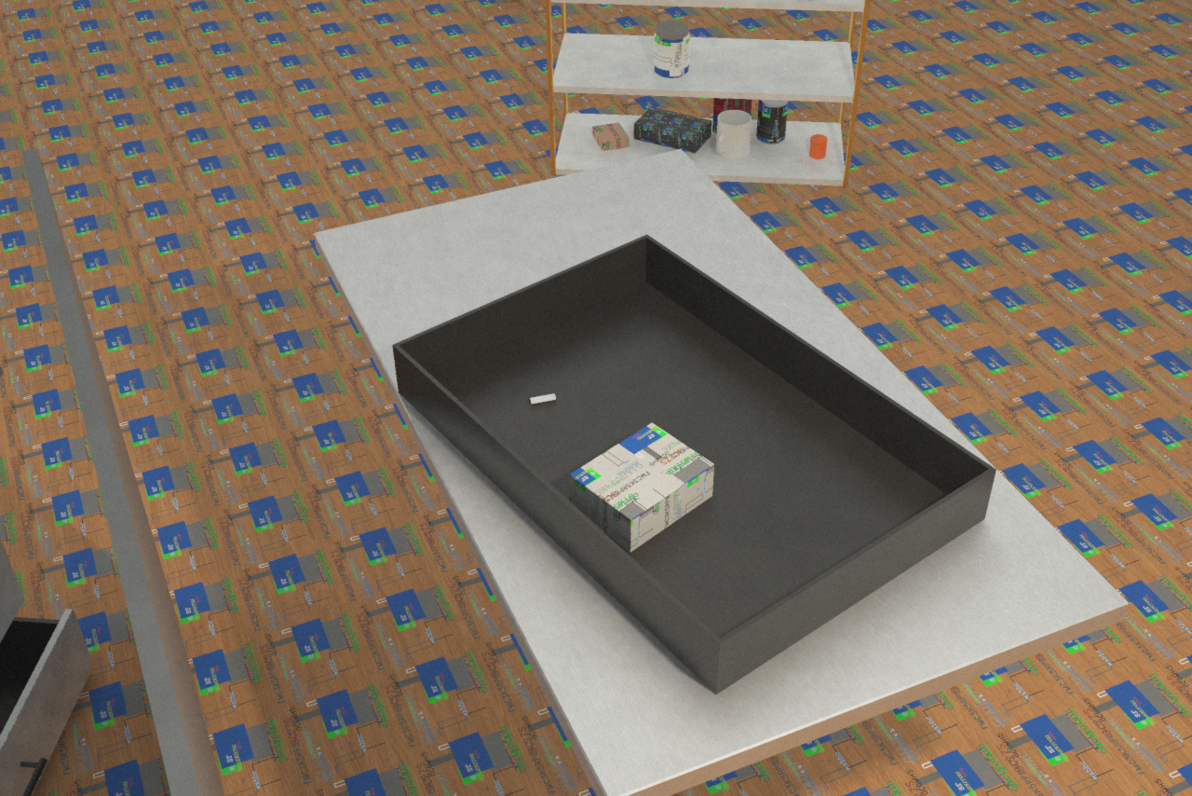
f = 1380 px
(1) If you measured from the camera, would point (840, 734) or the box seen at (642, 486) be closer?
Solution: the box seen at (642, 486)
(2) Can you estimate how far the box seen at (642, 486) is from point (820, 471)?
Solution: 0.23 meters
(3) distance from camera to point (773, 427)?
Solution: 1.67 meters
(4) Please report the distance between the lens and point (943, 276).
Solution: 3.10 meters
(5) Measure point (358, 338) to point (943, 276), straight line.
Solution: 1.31 meters
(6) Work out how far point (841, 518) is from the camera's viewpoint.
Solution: 1.55 meters
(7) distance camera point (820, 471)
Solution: 1.61 meters
